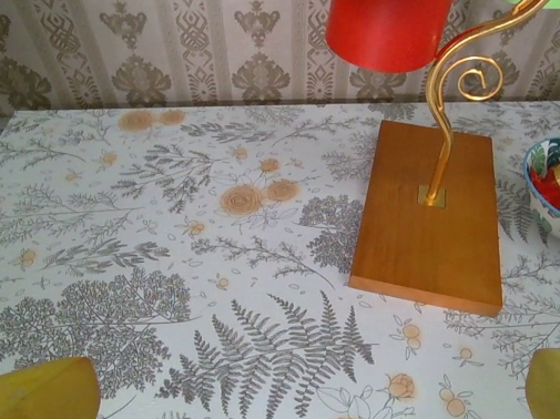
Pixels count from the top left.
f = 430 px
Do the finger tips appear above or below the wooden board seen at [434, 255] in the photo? Below
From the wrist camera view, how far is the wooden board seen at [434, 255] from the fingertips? About 0.290 m
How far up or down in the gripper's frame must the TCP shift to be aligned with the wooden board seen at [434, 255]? Down: 0.116 m
